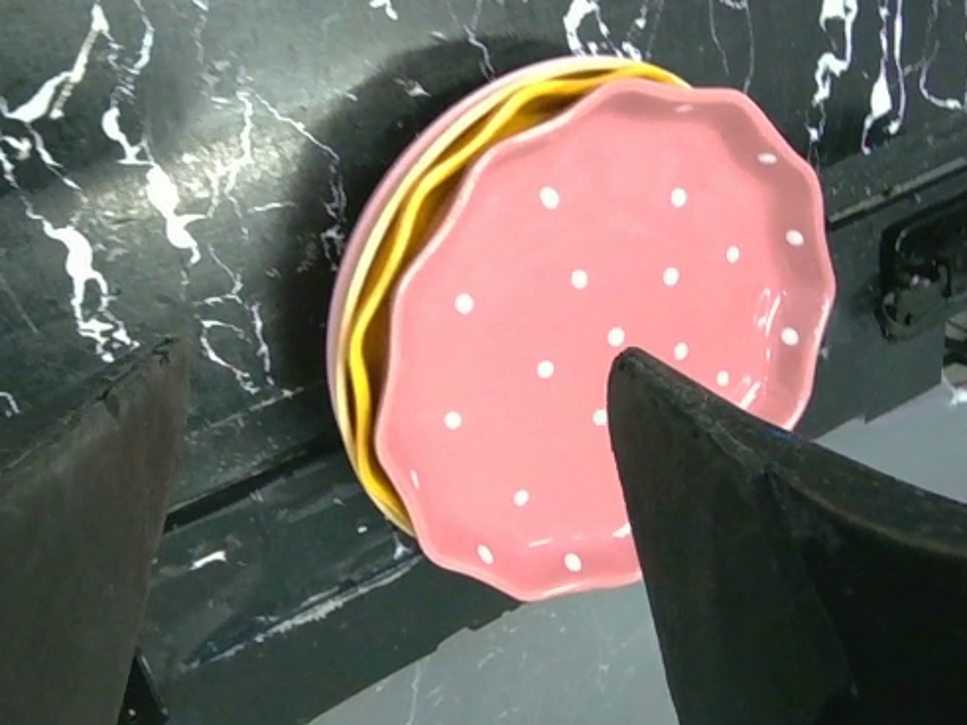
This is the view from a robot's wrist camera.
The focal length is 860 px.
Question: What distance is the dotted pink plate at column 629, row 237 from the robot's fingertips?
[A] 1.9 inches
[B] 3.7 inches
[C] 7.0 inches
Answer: [C]

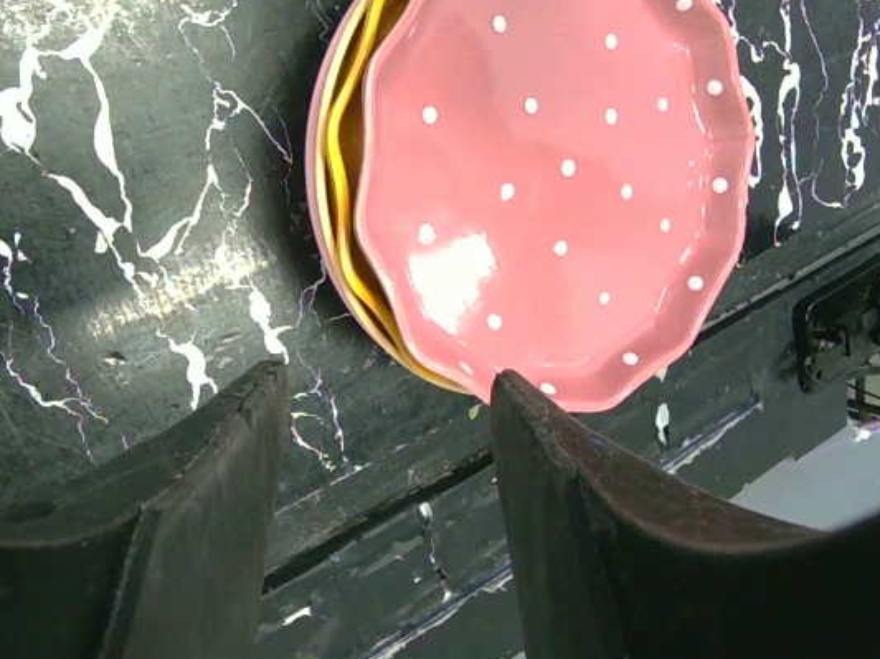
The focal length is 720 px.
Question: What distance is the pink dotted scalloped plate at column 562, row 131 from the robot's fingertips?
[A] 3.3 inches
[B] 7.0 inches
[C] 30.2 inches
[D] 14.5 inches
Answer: [B]

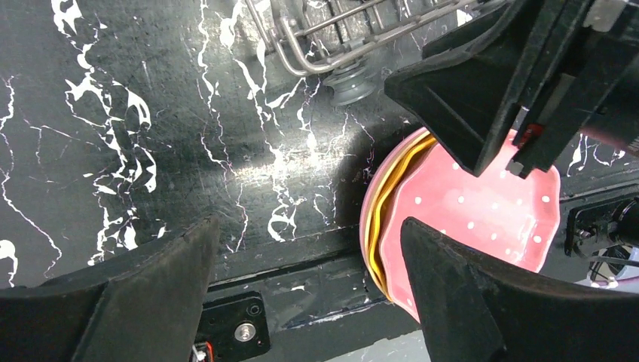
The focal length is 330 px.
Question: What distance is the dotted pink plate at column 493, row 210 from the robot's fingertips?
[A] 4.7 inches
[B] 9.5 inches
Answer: [B]

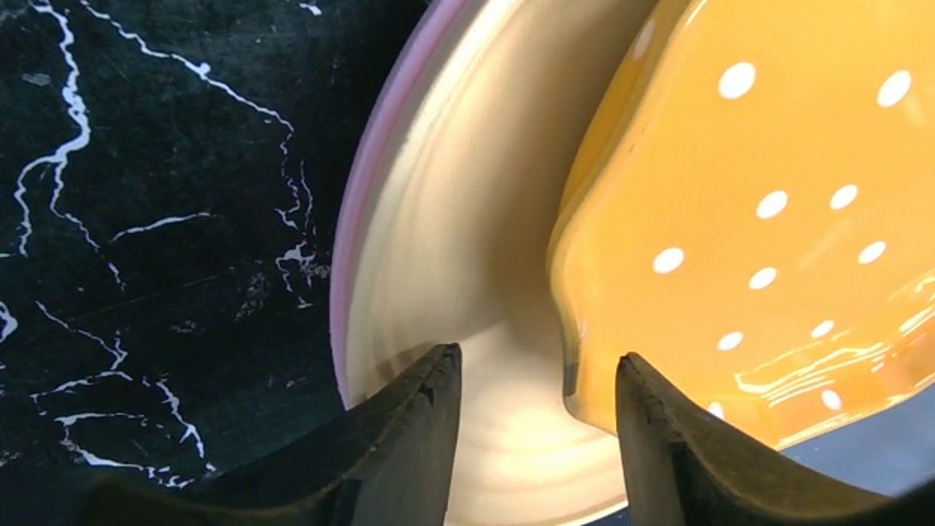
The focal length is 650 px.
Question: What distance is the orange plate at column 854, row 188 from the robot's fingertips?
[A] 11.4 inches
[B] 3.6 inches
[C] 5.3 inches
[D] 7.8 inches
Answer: [B]

